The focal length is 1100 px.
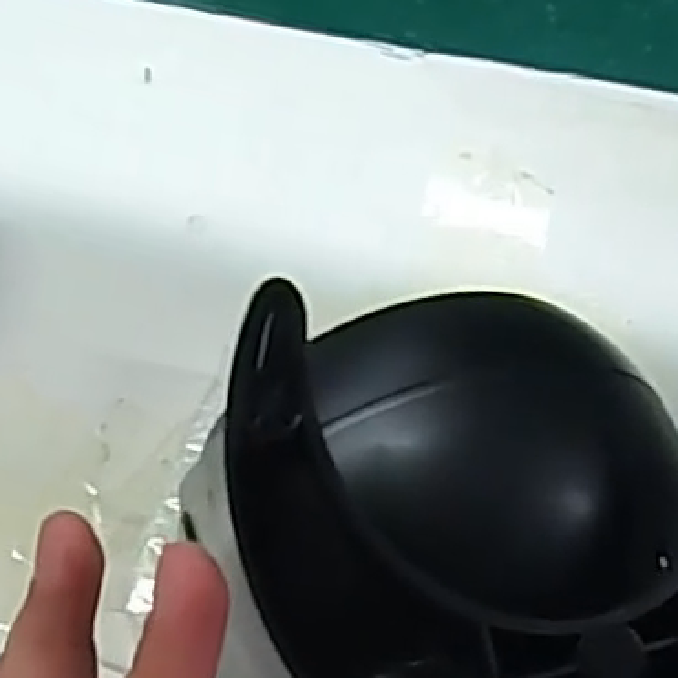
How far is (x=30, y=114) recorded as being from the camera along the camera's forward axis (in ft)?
1.333

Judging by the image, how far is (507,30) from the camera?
18.52 inches

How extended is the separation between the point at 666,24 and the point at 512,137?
10.3cm

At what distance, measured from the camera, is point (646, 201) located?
0.412m

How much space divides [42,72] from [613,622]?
12.51 inches

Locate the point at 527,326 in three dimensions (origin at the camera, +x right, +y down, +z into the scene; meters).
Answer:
(0.044, -0.003, 0.258)

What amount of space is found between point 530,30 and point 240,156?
0.147 metres

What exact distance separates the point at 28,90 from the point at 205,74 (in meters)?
0.067

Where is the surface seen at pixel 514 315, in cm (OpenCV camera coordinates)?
(4.1, -0.6, 26.2)

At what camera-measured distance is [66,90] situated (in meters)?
0.417

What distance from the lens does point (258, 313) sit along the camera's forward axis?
18.9cm

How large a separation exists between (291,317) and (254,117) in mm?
244

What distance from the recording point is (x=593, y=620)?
0.190 meters

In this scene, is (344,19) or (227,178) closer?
(227,178)

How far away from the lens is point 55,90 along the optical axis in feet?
1.364

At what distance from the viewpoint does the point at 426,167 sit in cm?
41.5

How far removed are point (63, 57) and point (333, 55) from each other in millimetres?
105

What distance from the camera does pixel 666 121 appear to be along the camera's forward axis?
0.436 meters

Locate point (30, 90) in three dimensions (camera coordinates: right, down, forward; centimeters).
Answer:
(-11.6, -9.3, 41.3)
